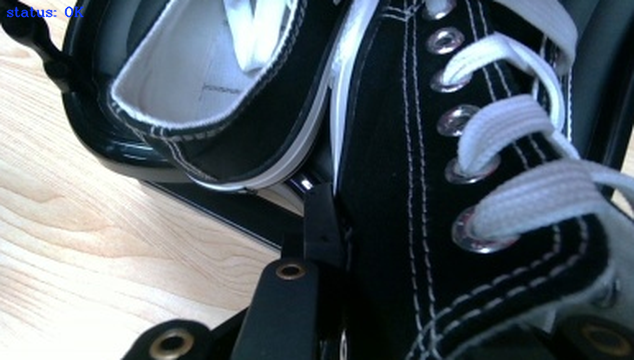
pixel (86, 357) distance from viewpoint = 9.3 inches
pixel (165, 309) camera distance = 9.9 inches
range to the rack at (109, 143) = 7.2 inches
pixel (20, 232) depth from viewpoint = 10.7 inches
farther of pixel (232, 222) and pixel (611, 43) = Pixel (232, 222)
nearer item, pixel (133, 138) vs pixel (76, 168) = Pixel (133, 138)
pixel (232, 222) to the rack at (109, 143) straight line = 4.4 inches
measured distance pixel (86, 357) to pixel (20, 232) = 4.4 inches
